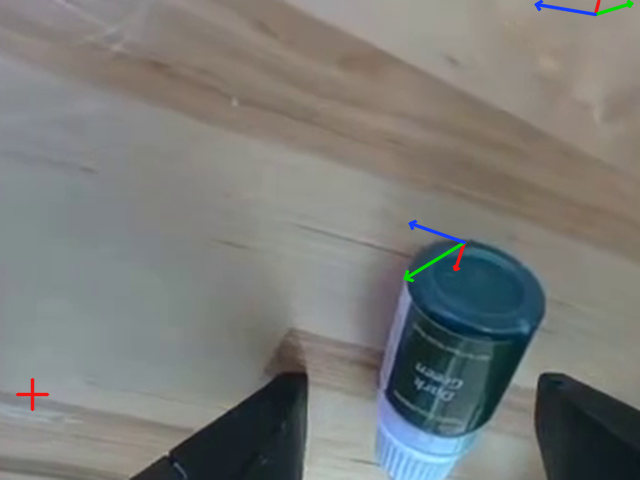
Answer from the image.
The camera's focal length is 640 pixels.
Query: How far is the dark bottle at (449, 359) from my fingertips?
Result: 2.9 centimetres
